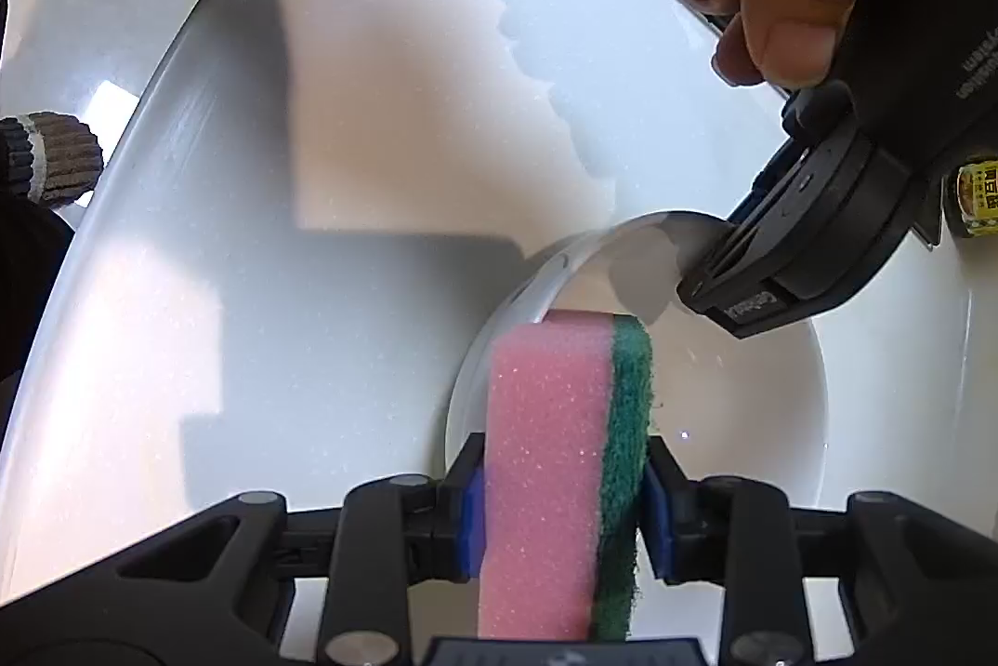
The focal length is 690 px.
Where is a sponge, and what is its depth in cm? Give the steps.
Position in the image: (572, 379)
Opposite edges: (484, 471), (639, 482)
Size in pixels = sqrt((639 - 484)^2 + (482 - 471)^2) = 155 px
Real size: about 2.7 cm
Distance from the camera = focal length * real size / size in pixels = 690 * 2.7 / 155 = 12.0 cm
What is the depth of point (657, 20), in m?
0.30
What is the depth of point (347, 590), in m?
0.07
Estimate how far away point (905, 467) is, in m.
0.43
